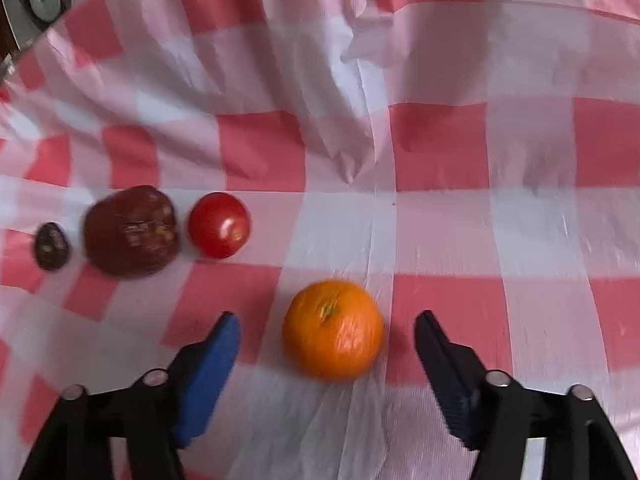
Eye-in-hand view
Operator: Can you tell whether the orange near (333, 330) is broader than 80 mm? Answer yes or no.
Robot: no
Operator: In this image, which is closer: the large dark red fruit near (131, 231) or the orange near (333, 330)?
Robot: the orange
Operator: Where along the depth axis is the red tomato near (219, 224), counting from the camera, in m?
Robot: 0.153 m
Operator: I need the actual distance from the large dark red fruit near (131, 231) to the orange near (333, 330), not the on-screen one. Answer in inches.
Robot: 4.9 in
